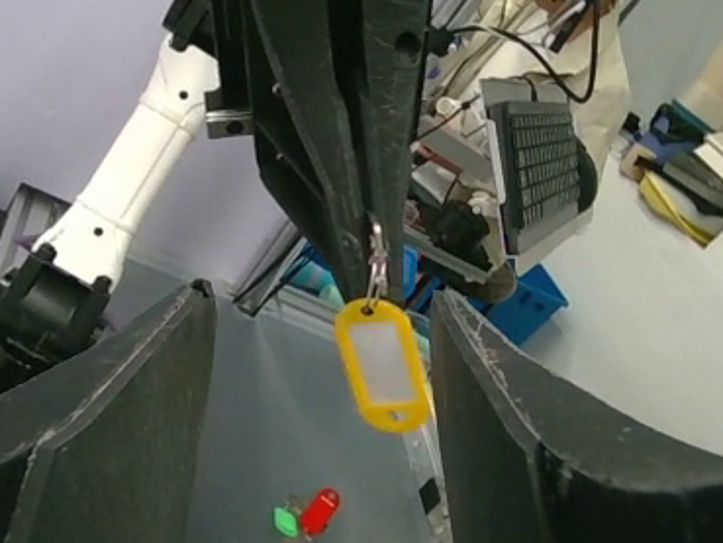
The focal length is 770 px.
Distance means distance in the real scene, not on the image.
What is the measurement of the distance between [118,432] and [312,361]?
0.870 metres

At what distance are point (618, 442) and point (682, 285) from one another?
106.81 inches

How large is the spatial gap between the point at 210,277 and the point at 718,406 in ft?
6.167

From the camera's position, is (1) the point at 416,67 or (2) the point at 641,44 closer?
(1) the point at 416,67

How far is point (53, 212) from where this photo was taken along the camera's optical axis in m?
0.857

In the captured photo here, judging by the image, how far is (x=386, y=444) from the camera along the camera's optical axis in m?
0.924

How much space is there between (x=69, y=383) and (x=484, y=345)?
5.5cm

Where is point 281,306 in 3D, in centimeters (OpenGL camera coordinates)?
(-10.5, -4.5, -100.8)

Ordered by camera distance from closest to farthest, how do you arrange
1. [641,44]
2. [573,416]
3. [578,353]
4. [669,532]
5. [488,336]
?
[669,532] < [573,416] < [488,336] < [578,353] < [641,44]

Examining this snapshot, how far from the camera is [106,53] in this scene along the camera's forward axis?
77.7 centimetres

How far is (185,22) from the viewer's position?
55.6cm

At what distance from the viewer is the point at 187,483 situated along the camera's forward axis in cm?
13.1

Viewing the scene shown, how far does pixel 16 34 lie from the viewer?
0.748 meters

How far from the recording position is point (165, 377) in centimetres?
11.3

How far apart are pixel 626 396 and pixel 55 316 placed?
2.333 metres

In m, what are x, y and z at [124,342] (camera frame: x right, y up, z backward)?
(-0.034, -0.010, -0.111)

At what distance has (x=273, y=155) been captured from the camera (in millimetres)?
262

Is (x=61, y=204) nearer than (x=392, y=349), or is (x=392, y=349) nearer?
(x=392, y=349)

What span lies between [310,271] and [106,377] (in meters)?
1.032

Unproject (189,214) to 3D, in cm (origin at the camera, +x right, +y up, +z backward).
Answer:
(-20.3, 6.7, -89.9)

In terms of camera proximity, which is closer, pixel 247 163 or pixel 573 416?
pixel 573 416

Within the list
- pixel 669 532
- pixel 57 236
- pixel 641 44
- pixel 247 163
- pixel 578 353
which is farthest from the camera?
pixel 641 44

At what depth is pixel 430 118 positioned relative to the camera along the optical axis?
0.916 meters
